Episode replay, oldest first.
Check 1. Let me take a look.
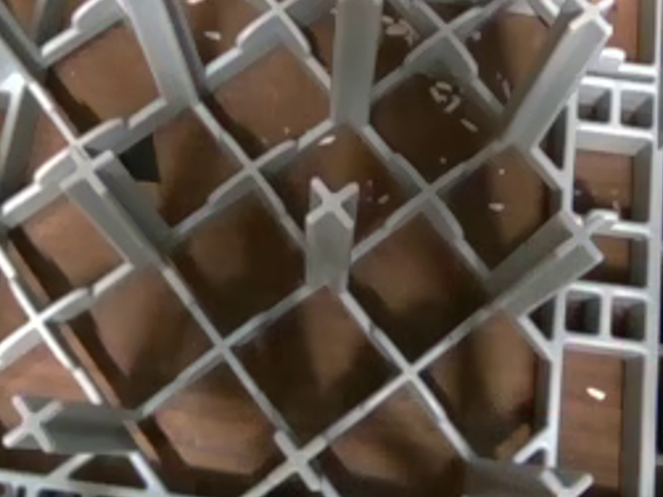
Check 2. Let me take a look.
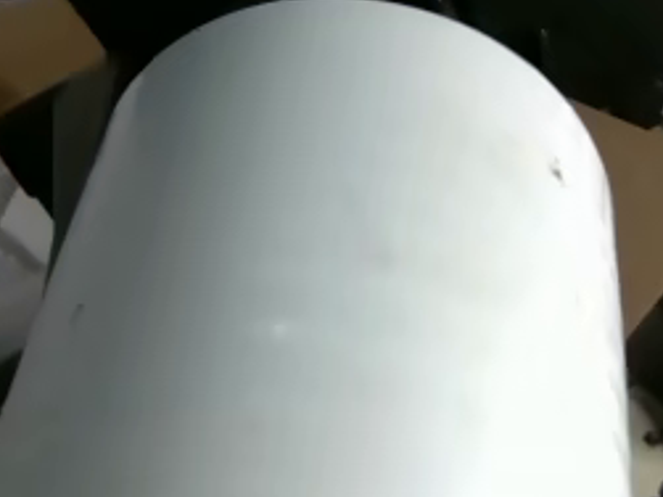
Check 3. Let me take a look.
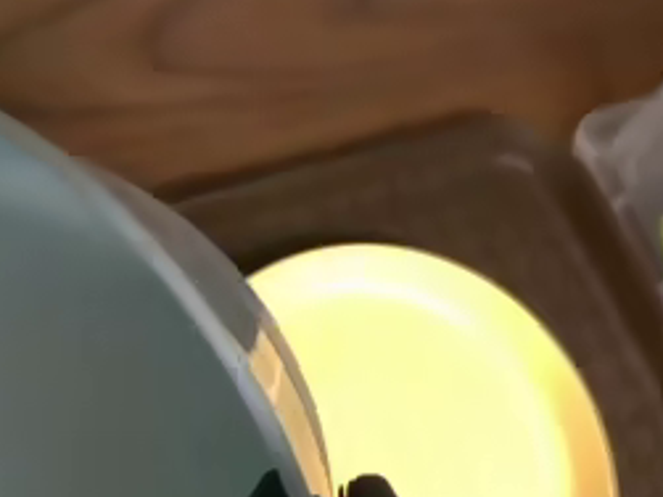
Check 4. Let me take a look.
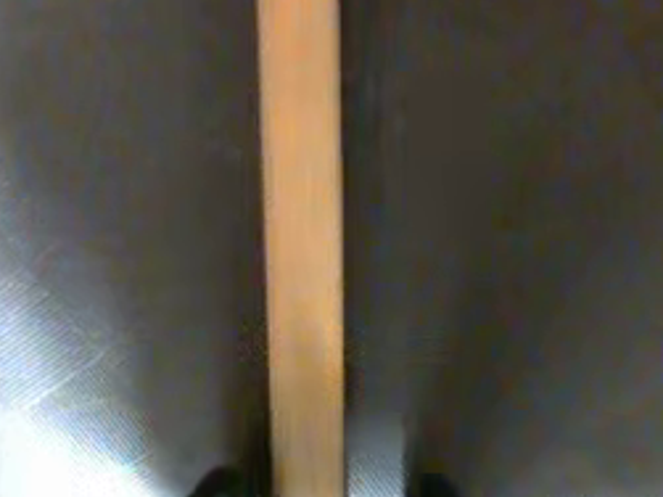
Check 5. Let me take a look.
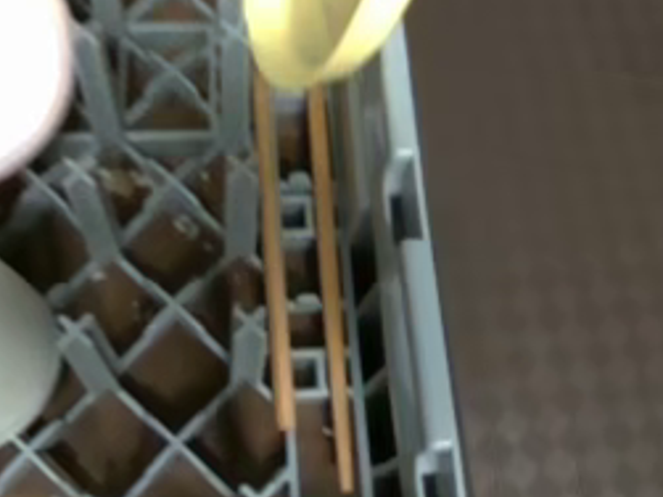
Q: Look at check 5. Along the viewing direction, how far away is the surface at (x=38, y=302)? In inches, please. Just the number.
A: 12.3
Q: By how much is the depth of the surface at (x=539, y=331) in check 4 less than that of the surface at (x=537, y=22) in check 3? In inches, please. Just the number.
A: 14.8
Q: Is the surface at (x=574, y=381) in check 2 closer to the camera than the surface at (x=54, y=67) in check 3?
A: Yes.
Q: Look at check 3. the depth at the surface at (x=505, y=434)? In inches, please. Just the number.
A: 14.4
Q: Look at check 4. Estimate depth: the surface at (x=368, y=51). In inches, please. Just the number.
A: 3.3
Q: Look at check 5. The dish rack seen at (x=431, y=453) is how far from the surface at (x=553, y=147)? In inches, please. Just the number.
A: 7.8
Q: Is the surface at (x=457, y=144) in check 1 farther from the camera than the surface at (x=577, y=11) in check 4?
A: Yes.
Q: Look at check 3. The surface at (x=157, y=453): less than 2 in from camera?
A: No.
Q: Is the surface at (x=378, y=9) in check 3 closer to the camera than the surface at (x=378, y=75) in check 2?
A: No.
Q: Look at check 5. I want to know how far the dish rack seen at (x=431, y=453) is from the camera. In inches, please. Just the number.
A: 10.3
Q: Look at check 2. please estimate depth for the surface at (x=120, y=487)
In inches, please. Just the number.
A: 2.7
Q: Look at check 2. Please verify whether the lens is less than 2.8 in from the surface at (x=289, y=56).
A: No.
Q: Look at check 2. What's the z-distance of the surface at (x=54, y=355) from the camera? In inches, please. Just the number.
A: 3.2
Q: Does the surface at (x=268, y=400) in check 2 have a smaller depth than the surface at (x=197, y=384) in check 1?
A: Yes.
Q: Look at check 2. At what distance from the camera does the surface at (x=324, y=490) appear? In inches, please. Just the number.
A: 2.6
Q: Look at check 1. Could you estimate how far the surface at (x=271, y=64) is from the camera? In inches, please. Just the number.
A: 11.2
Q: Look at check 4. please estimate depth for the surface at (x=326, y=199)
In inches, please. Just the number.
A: 3.4
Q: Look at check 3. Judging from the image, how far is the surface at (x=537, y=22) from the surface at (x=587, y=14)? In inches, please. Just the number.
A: 1.4
